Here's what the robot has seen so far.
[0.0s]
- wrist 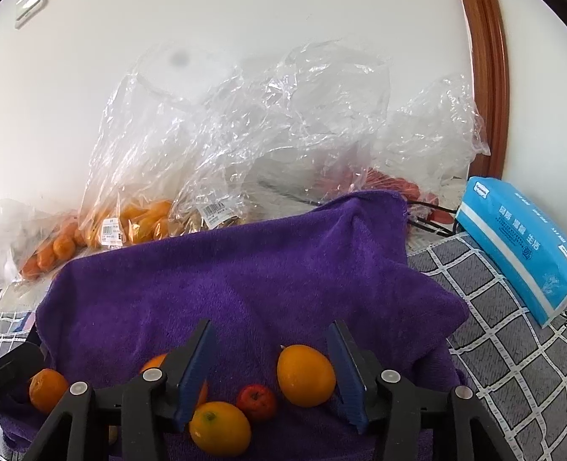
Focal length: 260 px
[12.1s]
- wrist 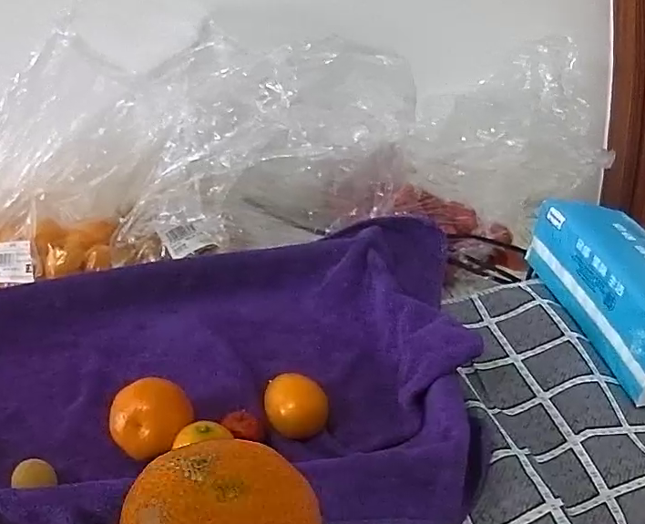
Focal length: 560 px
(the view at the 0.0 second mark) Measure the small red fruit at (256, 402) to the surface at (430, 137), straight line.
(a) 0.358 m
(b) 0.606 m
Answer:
a
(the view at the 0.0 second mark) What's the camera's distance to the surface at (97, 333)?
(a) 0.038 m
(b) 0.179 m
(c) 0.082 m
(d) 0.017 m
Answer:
b
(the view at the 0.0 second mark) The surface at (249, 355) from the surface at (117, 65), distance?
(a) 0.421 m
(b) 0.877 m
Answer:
a
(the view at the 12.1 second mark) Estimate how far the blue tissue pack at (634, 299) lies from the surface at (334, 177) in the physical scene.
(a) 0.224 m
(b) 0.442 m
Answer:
a
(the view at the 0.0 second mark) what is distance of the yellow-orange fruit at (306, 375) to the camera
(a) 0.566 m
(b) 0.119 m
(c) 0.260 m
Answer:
b
